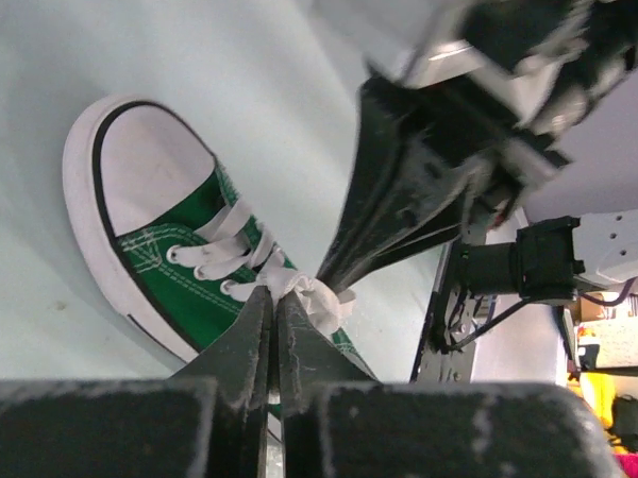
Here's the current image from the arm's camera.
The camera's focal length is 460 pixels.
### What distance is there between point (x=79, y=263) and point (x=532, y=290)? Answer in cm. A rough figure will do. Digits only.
45

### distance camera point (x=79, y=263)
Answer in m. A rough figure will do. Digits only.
0.22

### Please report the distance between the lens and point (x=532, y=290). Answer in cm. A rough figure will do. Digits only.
51

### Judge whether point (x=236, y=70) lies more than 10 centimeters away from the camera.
Yes.

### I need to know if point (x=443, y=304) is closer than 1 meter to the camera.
Yes.

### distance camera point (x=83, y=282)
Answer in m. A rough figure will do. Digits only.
0.22

